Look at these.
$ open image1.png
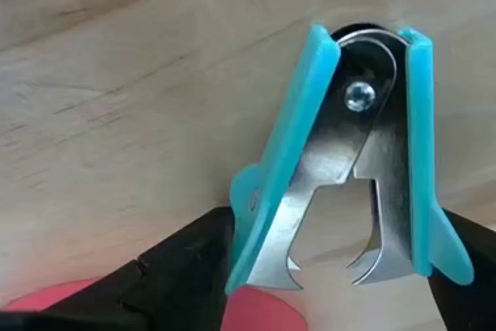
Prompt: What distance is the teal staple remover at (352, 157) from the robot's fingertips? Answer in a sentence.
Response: The Euclidean distance from the gripper fingertips to the teal staple remover at (352, 157) is 3.1 cm.

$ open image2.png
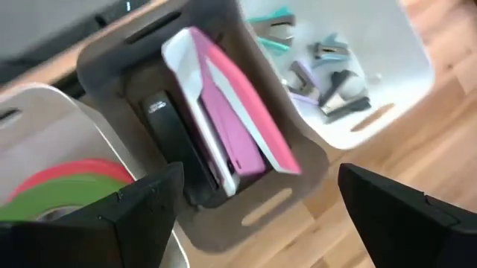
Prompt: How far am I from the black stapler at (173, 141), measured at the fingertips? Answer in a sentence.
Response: The gap between the jaw tips and the black stapler at (173, 141) is about 12.9 cm.

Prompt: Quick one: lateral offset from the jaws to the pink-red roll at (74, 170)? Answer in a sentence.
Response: Centering the tool tip on the pink-red roll at (74, 170) calls for a sideways translation of 13.8 cm left.

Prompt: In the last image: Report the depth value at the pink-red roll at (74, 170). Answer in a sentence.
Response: The pink-red roll at (74, 170) lies at roughly 18.4 cm from the camera.

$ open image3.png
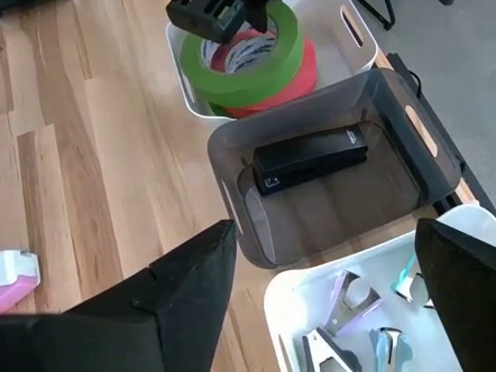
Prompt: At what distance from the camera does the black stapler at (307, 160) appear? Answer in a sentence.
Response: Looking through the camera, the black stapler at (307, 160) is about 35.5 cm away.

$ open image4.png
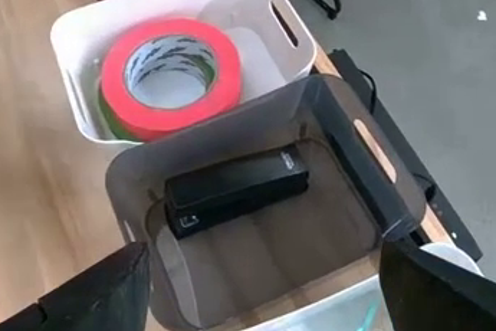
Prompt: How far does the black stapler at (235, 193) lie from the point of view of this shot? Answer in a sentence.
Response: From the viewpoint of this photo, the black stapler at (235, 193) is 36.1 cm away.

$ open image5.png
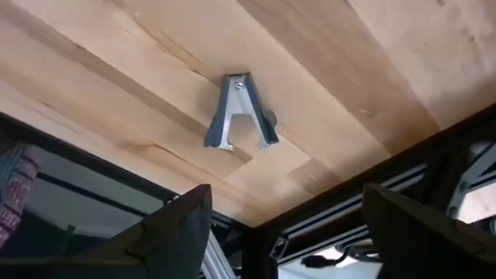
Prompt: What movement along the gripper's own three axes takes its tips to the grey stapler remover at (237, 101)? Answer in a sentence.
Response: Getting the fingertips onto the grey stapler remover at (237, 101) requires moving 3.0 cm left, 1.3 cm up and 11.1 cm forward.

